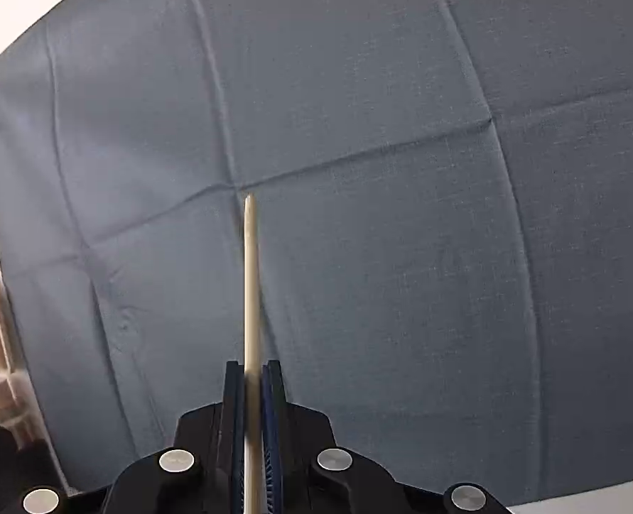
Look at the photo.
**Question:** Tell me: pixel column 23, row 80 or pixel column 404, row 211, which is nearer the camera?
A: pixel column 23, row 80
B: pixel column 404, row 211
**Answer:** B

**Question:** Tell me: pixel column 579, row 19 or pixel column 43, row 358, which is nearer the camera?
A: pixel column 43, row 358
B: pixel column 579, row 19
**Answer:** B

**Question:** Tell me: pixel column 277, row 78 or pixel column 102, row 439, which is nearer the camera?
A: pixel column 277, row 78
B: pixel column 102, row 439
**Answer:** A

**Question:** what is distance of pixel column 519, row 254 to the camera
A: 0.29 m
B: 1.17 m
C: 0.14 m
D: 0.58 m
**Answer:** A

